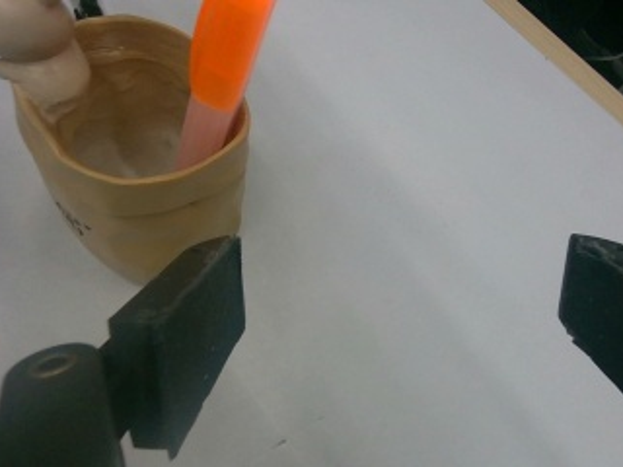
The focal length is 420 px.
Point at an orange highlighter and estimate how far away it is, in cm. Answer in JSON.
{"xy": [217, 74], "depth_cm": 12.4}
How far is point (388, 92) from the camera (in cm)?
30.1
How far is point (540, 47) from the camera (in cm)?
44.4
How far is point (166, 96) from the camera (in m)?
0.176
